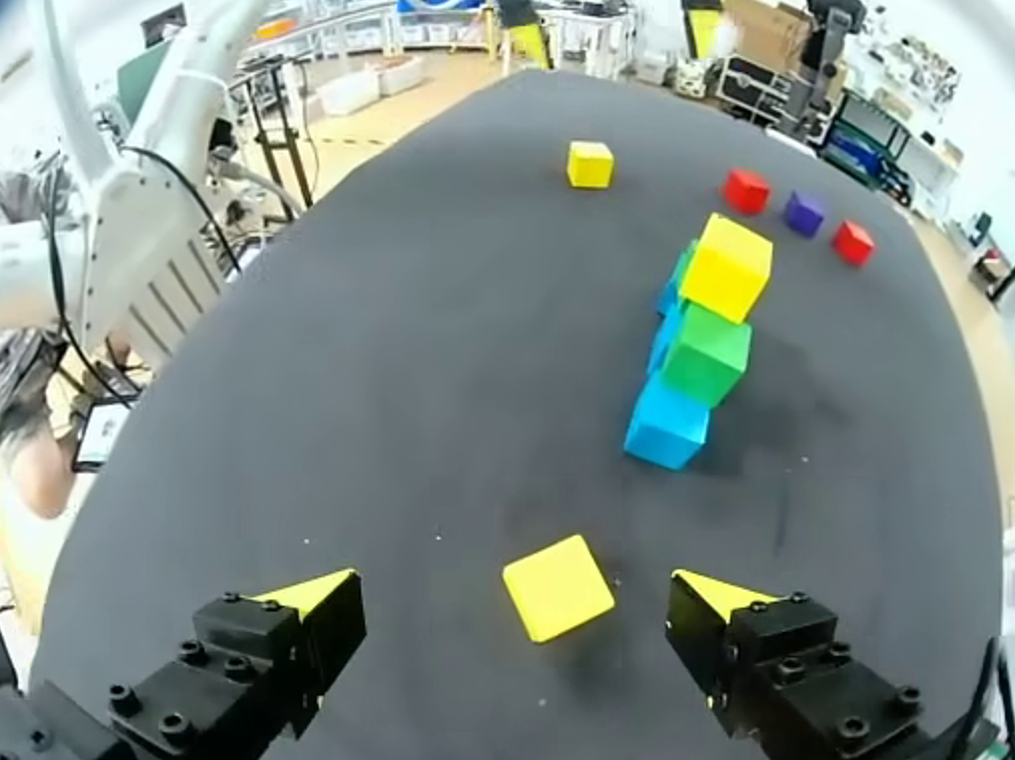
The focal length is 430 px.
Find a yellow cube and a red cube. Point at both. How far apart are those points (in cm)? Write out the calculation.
Yellow cube: at (560, 592), depth ≈ 13.8 cm
Red cube: at (747, 191), depth ≈ 30.0 cm
Offset in the image plane ≈ 32.5 cm
Depth offset = 30.0 - 13.8 = 16.2 cm
Distance = √(offset in the image plane² + depth offset²) = √(32.5² + 16.2²) = 36.3 cm
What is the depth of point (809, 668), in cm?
5.3
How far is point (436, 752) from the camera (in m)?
0.13
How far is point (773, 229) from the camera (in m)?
0.31
